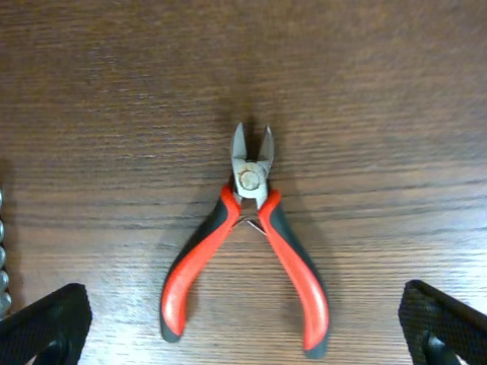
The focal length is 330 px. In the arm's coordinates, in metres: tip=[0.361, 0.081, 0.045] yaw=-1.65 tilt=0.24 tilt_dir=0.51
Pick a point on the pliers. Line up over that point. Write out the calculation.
Pliers: pixel (248, 187)
Going straight down, the gripper lands at: (260, 232)
Error right in the image: about -0.005 m
Error up in the image: about 0.022 m
Image right, in the arm's axes = (cos(yaw), sin(yaw)) = (cos(-1.65), sin(-1.65)) = (-0.079, -0.997)
Image up, in the arm's axes = (-sin(yaw), cos(yaw)) = (0.997, -0.079)
Move = error right * image right + error up * image up = -0.005 * (-0.079, -0.997) + 0.022 * (0.997, -0.079) = (0.022, 0.003) m
Target = tip + move = (0.361, 0.081) + (0.022, 0.003) = (0.383, 0.084) m
Length of the move = sqrt(0.022^2 + 0.003^2) = 0.022 m
Already lined up (within 0.02 m)? 0.022 >= 0.02, so no
